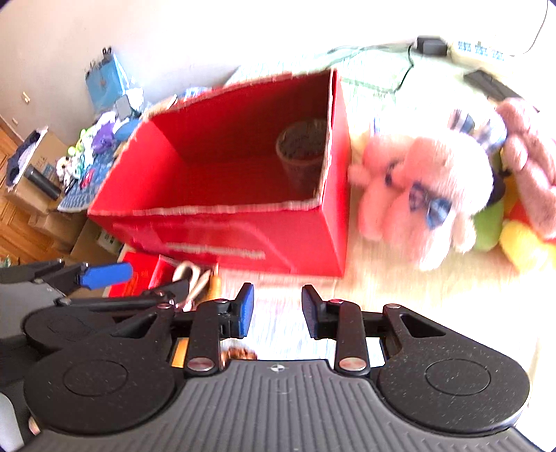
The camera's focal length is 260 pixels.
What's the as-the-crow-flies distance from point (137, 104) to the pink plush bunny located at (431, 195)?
Approximately 95.5 centimeters.
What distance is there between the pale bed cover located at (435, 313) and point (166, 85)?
Approximately 98.8 centimeters.
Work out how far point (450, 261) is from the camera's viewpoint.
Approximately 22.7 centimeters.
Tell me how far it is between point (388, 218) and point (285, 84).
Approximately 19.5 centimeters.
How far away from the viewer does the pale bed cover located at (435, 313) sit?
Approximately 20.9 centimeters.
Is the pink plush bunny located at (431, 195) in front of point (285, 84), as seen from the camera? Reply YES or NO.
YES.
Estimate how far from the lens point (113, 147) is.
Approximately 74.7 centimeters.
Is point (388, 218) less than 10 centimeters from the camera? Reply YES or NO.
NO.
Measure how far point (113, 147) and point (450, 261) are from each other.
Approximately 97.3 centimeters.
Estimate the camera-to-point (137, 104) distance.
Approximately 76.3 centimeters.
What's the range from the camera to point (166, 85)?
Approximately 77.3 centimeters.
